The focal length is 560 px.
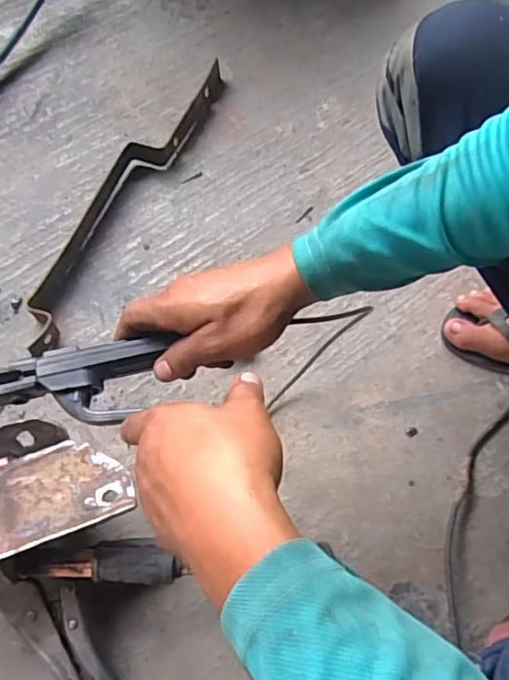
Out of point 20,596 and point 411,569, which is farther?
point 411,569

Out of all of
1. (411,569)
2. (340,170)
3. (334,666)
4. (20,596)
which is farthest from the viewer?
(340,170)

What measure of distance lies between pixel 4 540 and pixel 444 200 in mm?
437

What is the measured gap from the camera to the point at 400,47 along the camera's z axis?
16.20 inches

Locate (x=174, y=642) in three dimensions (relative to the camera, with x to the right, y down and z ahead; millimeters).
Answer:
(-75, 282, 539)

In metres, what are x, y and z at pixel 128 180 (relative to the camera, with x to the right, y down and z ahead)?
(-0.168, -0.213, 0.743)

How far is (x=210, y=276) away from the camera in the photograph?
401 millimetres

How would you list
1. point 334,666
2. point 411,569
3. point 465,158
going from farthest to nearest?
1. point 411,569
2. point 465,158
3. point 334,666

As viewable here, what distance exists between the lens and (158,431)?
31.1 cm

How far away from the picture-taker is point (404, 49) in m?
0.406

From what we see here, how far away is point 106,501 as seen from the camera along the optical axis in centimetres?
49.2

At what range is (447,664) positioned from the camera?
0.226 meters

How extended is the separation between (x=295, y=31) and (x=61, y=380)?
2.377 ft

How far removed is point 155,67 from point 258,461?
741mm

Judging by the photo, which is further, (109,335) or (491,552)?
(109,335)

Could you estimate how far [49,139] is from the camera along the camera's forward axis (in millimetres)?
767

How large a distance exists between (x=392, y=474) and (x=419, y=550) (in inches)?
3.07

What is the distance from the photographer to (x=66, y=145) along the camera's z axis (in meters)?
0.764

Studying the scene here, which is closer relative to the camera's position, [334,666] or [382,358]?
[334,666]

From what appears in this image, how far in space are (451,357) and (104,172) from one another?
503 millimetres

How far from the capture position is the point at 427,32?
0.400 metres

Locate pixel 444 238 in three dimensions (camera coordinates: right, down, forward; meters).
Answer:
(0.122, -0.065, 0.359)

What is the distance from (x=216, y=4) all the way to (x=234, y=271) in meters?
0.699
